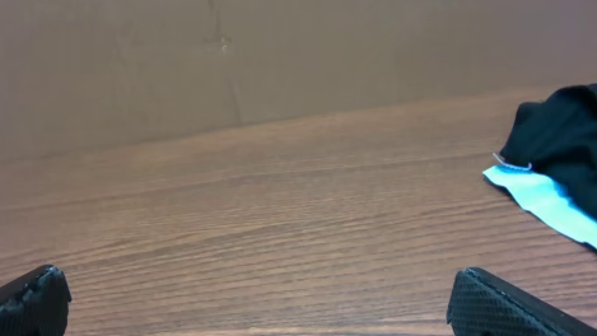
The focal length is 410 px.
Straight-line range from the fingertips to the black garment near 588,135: 0.389m.
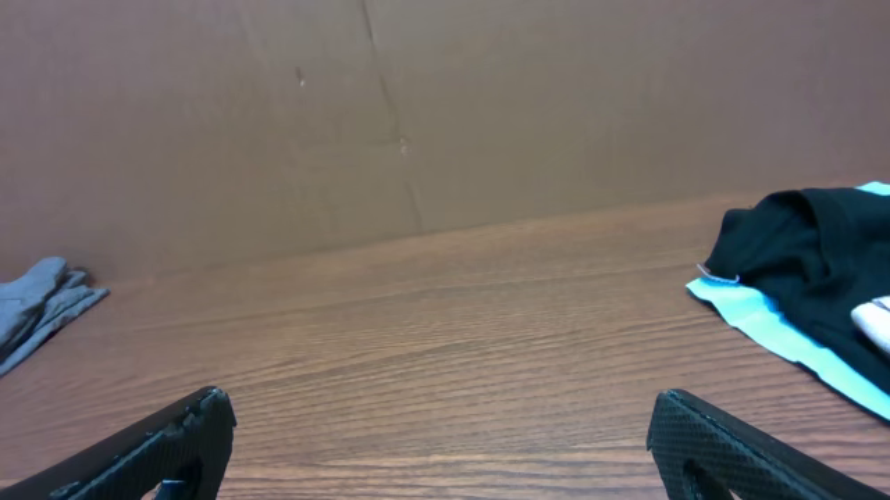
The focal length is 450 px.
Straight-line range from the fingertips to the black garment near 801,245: 0.389m.
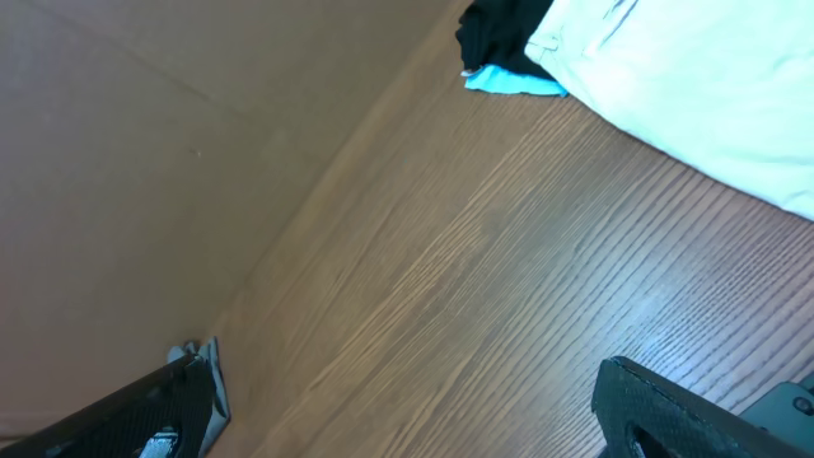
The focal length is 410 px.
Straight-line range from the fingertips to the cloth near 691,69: 0.450m.
